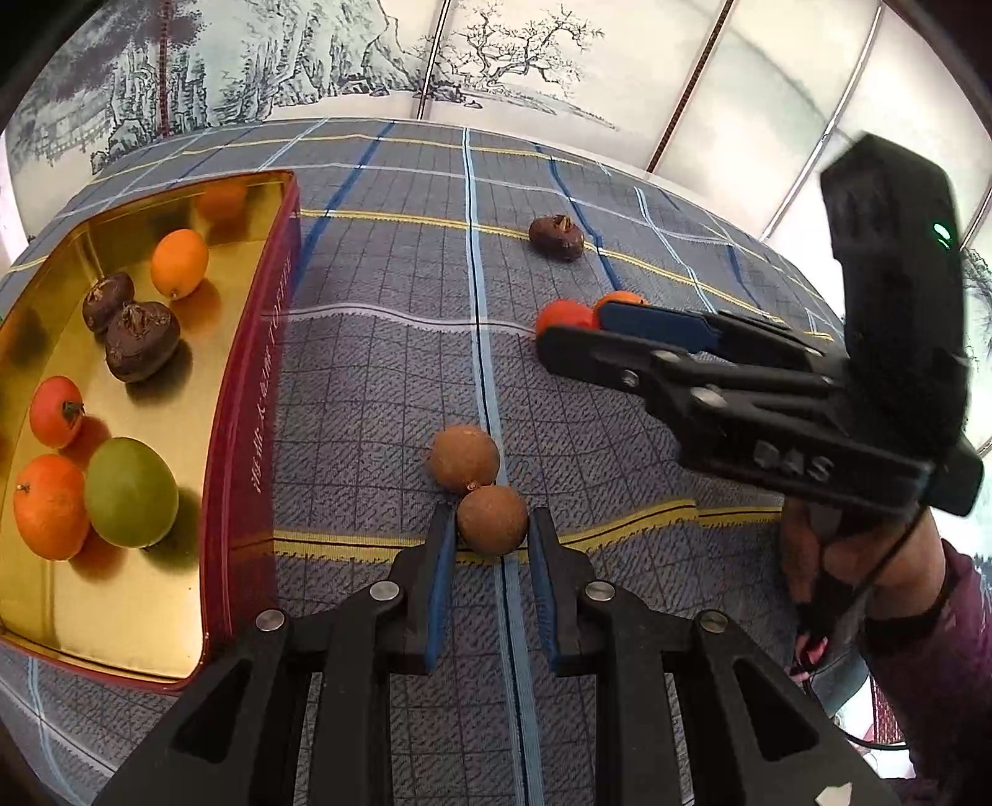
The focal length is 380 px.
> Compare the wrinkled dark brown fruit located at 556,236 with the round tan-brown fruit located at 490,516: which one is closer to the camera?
round tan-brown fruit
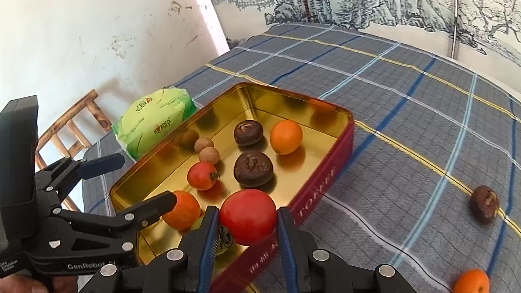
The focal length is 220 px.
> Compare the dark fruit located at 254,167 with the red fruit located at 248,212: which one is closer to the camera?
red fruit
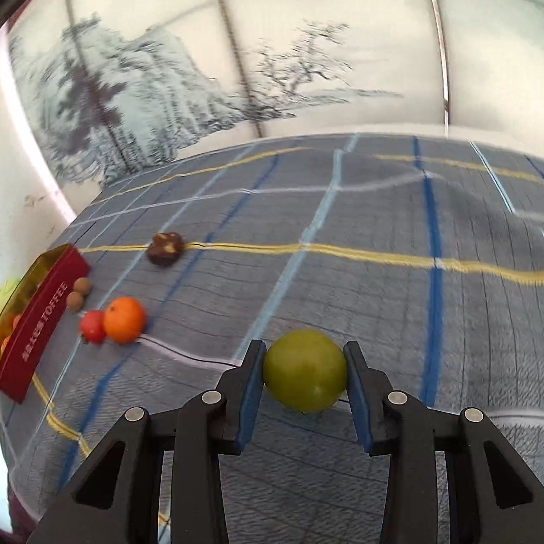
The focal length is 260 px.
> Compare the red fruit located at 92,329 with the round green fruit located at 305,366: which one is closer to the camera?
round green fruit
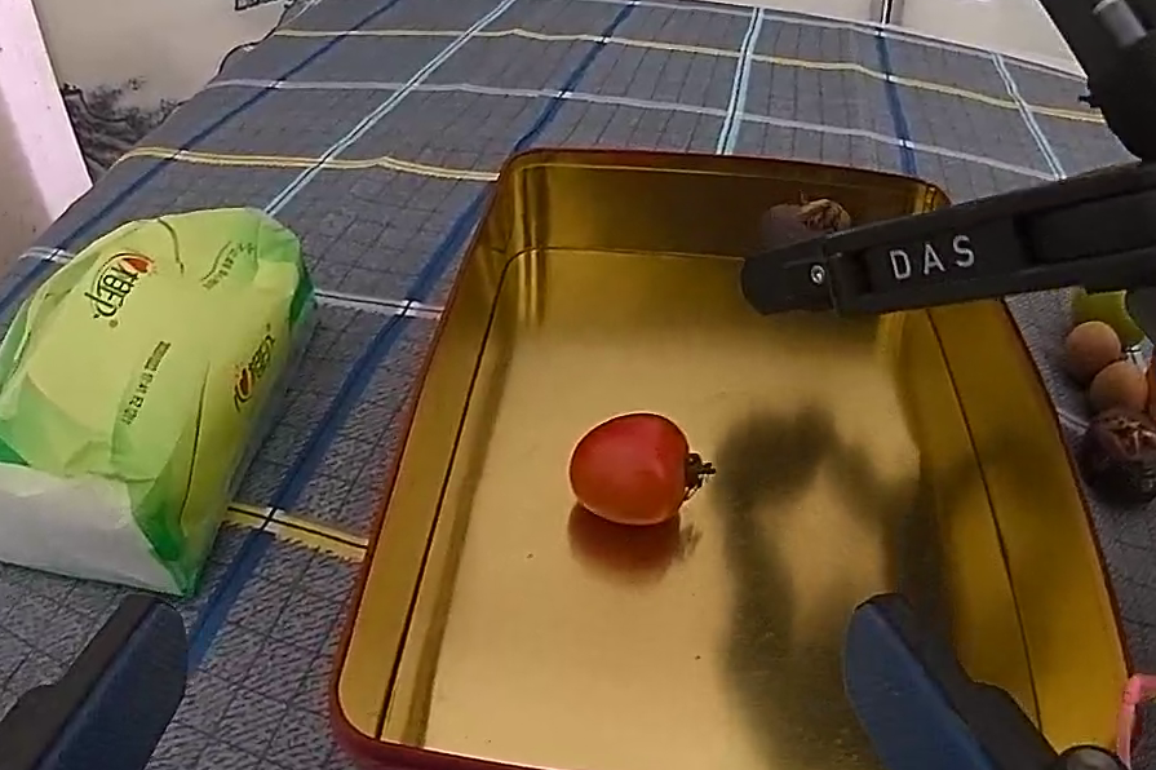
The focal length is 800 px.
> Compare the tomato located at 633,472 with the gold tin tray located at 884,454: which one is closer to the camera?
tomato
